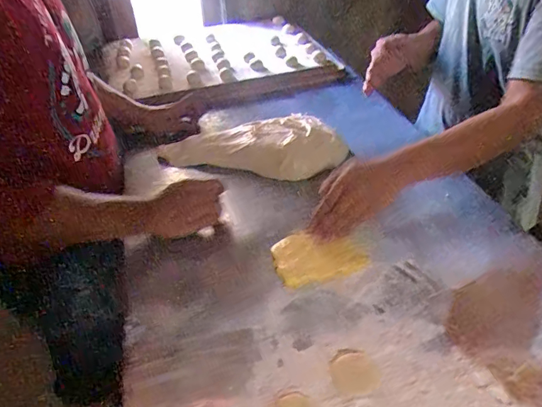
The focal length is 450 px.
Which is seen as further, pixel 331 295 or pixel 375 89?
pixel 375 89

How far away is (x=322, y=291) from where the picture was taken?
65.6 centimetres

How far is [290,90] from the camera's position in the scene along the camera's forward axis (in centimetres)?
119.4

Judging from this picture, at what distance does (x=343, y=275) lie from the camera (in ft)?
2.214

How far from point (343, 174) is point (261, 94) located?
51.2cm

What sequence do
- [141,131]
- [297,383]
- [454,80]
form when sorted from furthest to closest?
[141,131], [454,80], [297,383]

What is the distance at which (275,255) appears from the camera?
2.324 ft

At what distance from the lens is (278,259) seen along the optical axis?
2.303 ft

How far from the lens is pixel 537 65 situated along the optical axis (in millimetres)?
733

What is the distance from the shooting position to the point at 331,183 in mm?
746

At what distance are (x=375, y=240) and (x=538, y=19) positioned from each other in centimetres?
45.5

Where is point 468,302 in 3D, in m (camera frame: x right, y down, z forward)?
(0.280, 0.139, 0.638)

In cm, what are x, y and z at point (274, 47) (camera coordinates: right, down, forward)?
(1.0, -45.8, 132.7)

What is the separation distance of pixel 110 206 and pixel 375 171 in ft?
1.422

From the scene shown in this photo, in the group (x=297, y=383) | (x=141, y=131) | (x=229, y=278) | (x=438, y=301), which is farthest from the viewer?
(x=141, y=131)

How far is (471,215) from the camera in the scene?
0.776 m

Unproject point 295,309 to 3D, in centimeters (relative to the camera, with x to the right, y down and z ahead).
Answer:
(3.4, 14.9, 63.5)

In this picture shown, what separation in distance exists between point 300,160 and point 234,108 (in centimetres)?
34.8

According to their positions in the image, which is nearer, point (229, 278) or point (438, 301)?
point (438, 301)

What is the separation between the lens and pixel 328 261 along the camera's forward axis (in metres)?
0.695

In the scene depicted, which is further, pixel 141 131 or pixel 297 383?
pixel 141 131

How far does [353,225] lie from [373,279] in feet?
0.348

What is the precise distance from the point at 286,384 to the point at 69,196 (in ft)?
1.333
